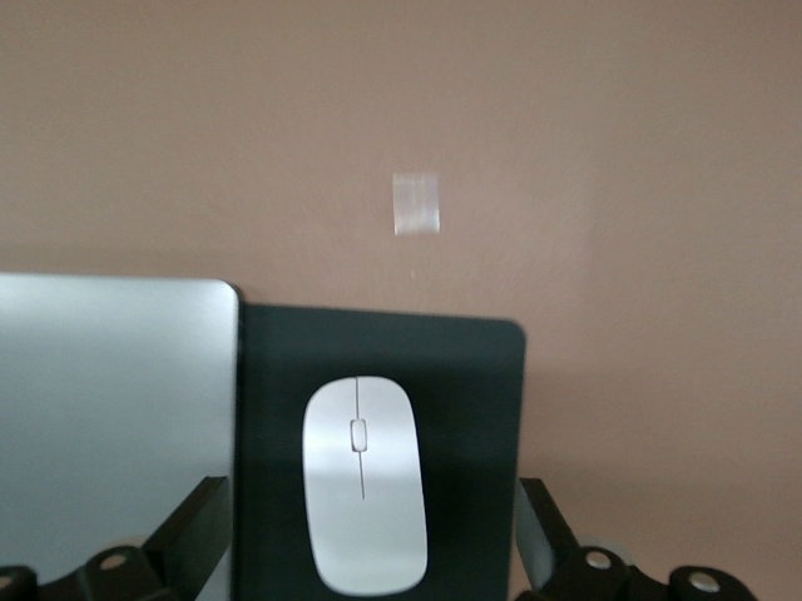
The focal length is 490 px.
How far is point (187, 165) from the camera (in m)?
0.257
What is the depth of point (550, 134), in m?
0.253
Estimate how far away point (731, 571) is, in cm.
25.4
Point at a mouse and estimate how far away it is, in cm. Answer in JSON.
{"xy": [364, 501], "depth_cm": 23.4}
